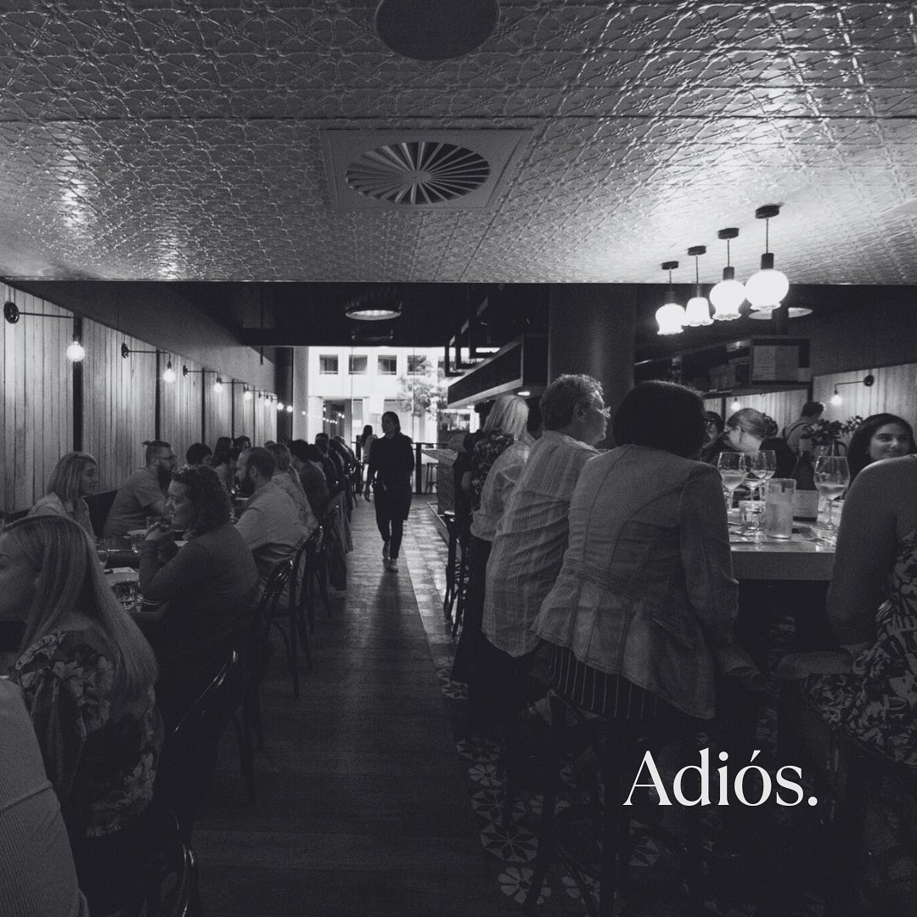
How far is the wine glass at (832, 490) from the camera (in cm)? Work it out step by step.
Opposite edges: (830, 455), (830, 524)
Physical size ≈ 26.9 cm
Apparent size = 524 - 455 = 69 px
Focal length ≈ 640 px
Depth = focal length * physical size / apparent size = 640 * 26.9 / 69 = 249.5 cm
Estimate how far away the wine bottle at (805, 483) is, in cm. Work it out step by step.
Opposite edges: (803, 452), (806, 521)
Physical size ≈ 32.5 cm
Apparent size = sqrt((806 - 803)^2 + (521 - 452)^2) = 69 px
Depth = focal length * physical size / apparent size = 640 * 32.5 / 69 = 301.4 cm
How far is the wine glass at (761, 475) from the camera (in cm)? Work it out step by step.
Opposite edges: (762, 449), (761, 495)
Physical size ≈ 19.5 cm
Apparent size = sqrt((762 - 761)^2 + (495 - 449)^2) = 46 px
Depth = focal length * physical size / apparent size = 640 * 19.5 / 46 = 271.3 cm
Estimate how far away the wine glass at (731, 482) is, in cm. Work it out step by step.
Opposite edges: (718, 457), (731, 507)
Physical size ≈ 20.8 cm
Apparent size = sqrt((731 - 718)^2 + (507 - 457)^2) = 52 px
Depth = focal length * physical size / apparent size = 640 * 20.8 / 52 = 256.0 cm
